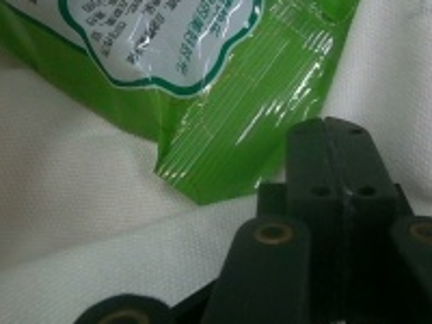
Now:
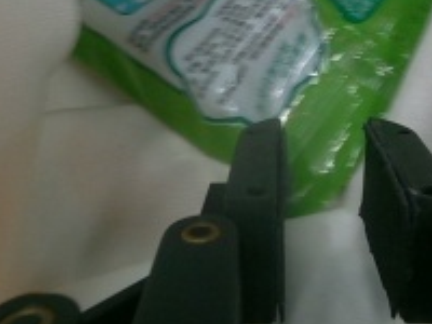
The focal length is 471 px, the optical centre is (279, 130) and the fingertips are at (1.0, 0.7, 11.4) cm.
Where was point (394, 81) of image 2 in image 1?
[339, 38]
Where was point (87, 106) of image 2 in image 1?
out of view
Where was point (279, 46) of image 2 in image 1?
out of view
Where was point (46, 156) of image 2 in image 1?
out of view
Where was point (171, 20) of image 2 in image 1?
out of view
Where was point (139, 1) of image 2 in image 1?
out of view
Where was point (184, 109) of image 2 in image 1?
[85, 70]
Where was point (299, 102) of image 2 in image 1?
[230, 60]
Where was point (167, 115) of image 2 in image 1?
[64, 79]
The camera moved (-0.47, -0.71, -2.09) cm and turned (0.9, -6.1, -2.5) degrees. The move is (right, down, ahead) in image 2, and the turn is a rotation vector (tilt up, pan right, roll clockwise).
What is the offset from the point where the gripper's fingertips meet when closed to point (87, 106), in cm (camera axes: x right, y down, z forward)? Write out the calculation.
In image 1: out of view, so can't triangulate
Depth ≈ 14.4 cm
Right of the camera = (x - centre x) · depth / focal length = (87 - 279) · 14.4 / 471 = -5.9 cm
Down from the camera = (y - centre y) · depth / focal length = (106 - 130) · 14.4 / 471 = -0.7 cm
Offset = (right, down, depth) - fingertips = (-5.9, -0.7, 14.4) - (1.0, 0.7, 11.4) = (-6.9, -1.4, 3.0) cm
Would closing now pinch that exact spot? no
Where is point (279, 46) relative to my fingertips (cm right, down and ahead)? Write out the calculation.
In image 1: out of view, so can't triangulate
Depth ≈ 13.0 cm
Right of the camera = (x - centre x) · depth / focal length = (279 - 279) · 13.0 / 471 = 0.0 cm
Down from the camera = (y - centre y) · depth / focal length = (46 - 130) · 13.0 / 471 = -2.3 cm
Offset = (right, down, depth) - fingertips = (0.0, -2.3, 13.0) - (1.0, 0.7, 11.4) = (-1.0, -3.0, 1.6) cm
Would closing now pinch that exact spot? no
